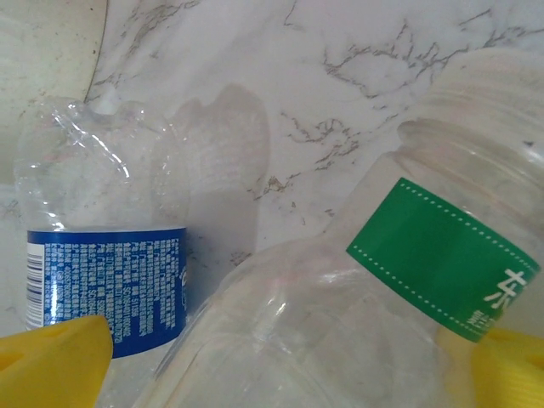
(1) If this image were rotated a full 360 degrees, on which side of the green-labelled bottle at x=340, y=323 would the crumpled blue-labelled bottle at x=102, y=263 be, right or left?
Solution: Left
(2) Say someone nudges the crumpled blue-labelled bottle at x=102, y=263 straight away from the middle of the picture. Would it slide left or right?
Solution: Left
